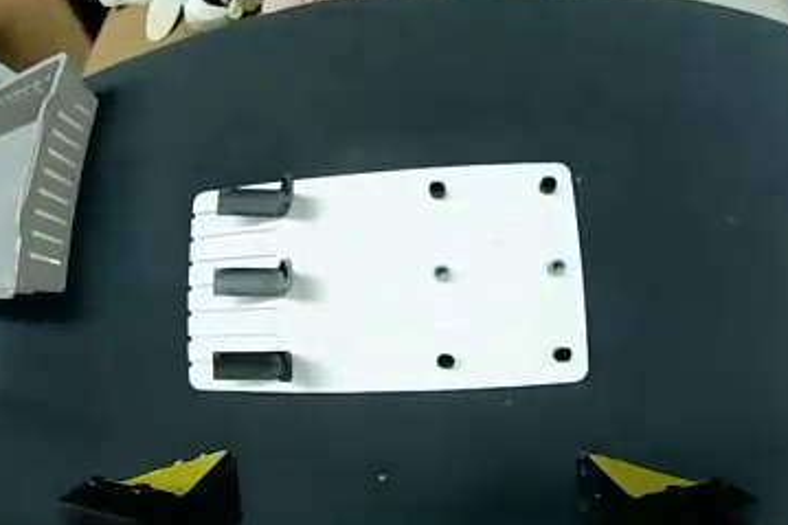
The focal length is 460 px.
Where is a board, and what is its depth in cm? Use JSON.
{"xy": [420, 291], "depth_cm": 32.3}
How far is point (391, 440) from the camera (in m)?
0.320
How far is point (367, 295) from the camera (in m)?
0.326
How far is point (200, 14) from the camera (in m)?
0.628
